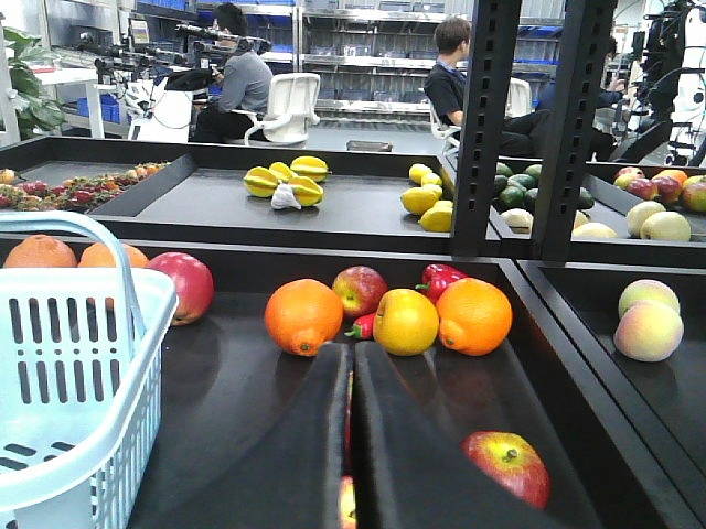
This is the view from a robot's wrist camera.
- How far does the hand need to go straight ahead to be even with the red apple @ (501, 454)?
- 23.2 centimetres forward.
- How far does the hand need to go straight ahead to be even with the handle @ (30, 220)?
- 23.9 centimetres forward.
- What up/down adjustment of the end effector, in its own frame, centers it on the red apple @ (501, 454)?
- The gripper should go 23.0 centimetres down.
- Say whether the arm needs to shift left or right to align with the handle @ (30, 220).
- The handle @ (30, 220)? left.
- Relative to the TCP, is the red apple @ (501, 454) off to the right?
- Yes
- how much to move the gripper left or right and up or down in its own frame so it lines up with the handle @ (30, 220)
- The gripper should go 20.2 centimetres left and 4.2 centimetres down.
